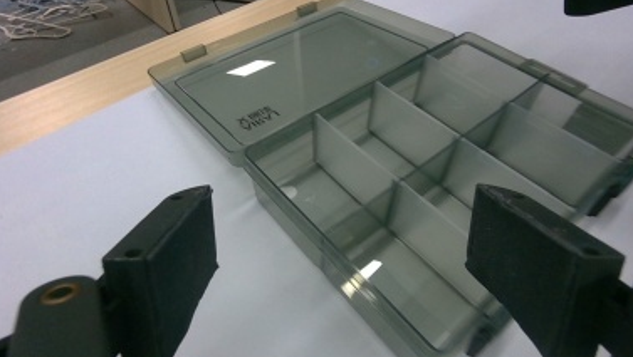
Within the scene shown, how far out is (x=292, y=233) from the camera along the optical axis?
19.6 centimetres

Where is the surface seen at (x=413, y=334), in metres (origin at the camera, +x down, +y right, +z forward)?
(0.057, 0.035, 0.132)

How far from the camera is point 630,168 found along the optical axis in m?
0.194

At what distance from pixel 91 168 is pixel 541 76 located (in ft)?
0.983

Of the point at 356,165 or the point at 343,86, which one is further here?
the point at 343,86

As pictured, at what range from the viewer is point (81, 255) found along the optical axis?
195 mm

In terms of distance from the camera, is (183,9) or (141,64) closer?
(141,64)

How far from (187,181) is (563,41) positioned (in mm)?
357

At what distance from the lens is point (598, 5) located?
17.7 cm

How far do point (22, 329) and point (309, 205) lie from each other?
0.168 m

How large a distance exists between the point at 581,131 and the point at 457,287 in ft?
0.469

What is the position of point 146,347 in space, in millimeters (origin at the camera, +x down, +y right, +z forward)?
(32, -32, 68)

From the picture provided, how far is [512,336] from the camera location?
17.2cm

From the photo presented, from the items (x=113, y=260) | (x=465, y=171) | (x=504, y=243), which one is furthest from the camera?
(x=465, y=171)

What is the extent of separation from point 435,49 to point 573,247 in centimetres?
21.6

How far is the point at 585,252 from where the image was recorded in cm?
6.7

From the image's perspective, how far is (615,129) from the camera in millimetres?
220

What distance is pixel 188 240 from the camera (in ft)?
0.264

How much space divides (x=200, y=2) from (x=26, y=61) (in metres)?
0.764

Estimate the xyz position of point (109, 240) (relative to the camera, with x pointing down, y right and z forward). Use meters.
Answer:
(0.035, -0.115, 0.201)

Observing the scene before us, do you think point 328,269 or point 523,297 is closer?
point 523,297

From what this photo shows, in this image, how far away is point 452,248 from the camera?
0.170m

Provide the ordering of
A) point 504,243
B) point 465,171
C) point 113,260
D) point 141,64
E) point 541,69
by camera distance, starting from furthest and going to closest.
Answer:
point 141,64 > point 541,69 > point 465,171 > point 504,243 > point 113,260
